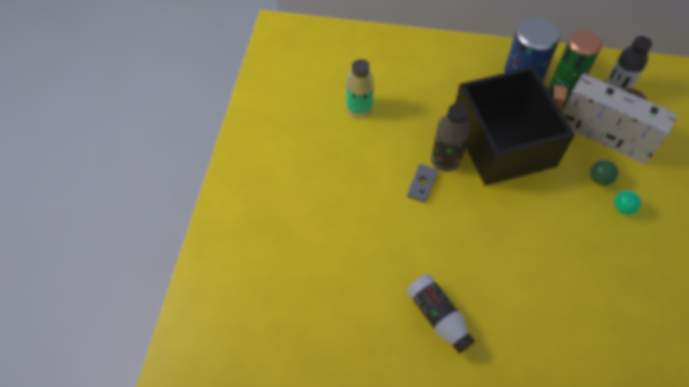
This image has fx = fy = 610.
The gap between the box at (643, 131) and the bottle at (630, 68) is 6.4 cm.
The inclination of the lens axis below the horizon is 60 deg.
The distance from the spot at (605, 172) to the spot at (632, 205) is 6.4 cm.
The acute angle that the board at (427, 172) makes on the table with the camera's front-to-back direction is 22 deg.
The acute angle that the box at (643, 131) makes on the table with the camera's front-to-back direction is 57 deg.
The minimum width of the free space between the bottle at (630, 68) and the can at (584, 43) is 5.0 cm.
